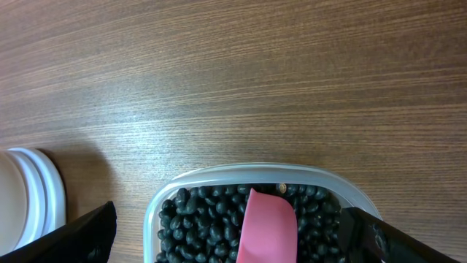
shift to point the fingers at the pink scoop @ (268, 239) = 2.2cm to the right, 4.7cm down
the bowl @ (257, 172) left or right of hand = right
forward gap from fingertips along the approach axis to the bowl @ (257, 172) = 5.9cm
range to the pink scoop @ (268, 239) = 14.1cm
